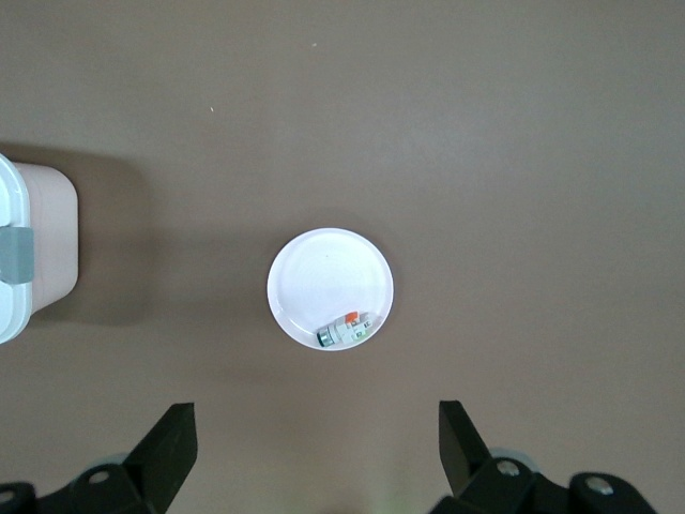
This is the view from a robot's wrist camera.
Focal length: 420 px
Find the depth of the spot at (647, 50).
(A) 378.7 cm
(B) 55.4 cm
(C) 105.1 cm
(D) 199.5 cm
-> B
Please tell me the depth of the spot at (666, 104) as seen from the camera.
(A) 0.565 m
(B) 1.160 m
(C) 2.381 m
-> A
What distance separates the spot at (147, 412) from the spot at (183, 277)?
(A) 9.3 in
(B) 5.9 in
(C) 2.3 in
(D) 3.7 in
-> A
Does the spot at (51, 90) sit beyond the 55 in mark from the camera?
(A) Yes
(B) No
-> B
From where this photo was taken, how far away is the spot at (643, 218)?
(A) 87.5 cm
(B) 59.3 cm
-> B
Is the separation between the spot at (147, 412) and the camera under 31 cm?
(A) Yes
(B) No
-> B
